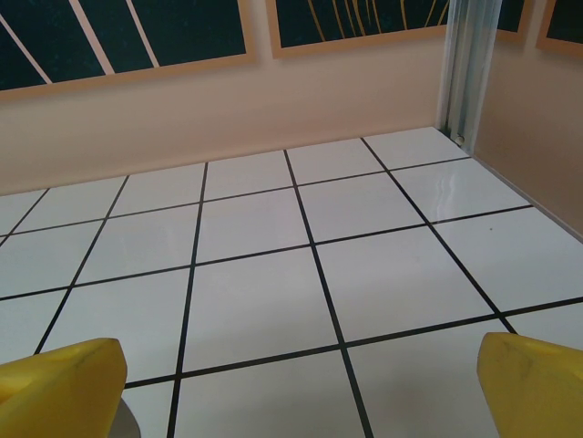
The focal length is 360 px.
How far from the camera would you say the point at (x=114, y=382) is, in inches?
3.5 inches

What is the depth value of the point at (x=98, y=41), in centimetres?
40.6 centimetres

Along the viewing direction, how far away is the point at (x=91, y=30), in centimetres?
39.9 centimetres

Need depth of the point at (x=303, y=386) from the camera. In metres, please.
0.199 metres

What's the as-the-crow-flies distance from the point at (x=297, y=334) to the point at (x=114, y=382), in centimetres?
14.9 centimetres

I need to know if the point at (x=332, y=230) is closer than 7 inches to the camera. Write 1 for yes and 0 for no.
0

